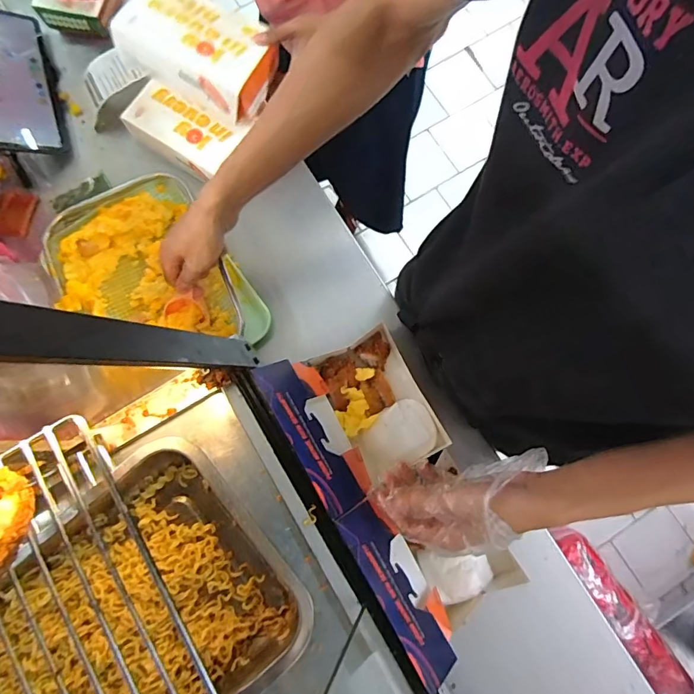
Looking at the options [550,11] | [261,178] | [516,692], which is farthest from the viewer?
[516,692]

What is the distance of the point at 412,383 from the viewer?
634 millimetres

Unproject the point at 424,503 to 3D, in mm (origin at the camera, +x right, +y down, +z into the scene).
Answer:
(73, 147, 437)

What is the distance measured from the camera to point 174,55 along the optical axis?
1.914 ft

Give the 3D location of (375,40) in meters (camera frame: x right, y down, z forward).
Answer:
(0.024, -0.260, 0.396)

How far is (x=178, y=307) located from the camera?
2.057 ft

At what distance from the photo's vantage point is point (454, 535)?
43.0 cm

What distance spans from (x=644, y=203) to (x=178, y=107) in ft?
2.156

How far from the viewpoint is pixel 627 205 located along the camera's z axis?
221 millimetres

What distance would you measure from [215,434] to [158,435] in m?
0.057

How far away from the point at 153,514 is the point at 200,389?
0.451 feet

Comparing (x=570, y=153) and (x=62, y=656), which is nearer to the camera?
(x=570, y=153)

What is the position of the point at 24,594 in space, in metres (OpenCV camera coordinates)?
(-0.279, 0.214, 0.403)

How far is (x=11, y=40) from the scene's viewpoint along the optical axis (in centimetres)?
75.6

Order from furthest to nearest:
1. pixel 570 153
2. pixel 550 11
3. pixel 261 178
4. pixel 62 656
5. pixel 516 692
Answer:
1. pixel 516 692
2. pixel 261 178
3. pixel 62 656
4. pixel 570 153
5. pixel 550 11

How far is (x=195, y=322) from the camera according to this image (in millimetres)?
619

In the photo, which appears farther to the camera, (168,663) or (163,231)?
(163,231)

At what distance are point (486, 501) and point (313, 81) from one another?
408 mm

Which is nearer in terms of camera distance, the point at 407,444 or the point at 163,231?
the point at 407,444

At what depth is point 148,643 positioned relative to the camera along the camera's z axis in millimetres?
394

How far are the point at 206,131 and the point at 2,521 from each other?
1.794ft

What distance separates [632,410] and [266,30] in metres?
0.615

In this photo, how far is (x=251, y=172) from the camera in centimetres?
48.2
